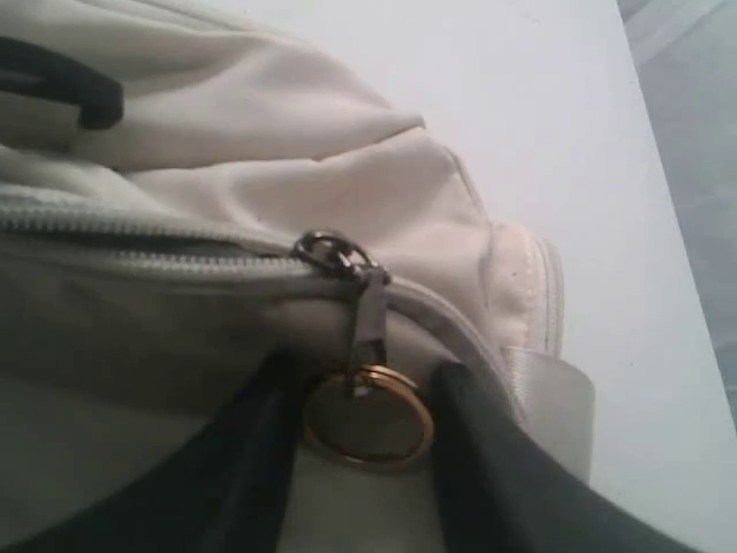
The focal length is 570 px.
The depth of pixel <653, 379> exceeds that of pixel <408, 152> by 210mm.
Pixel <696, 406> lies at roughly 371mm from the camera.
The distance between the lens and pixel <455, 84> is 384mm.
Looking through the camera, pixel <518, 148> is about 388mm away.
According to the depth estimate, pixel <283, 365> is 109mm from the camera.
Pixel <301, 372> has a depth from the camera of 109mm.
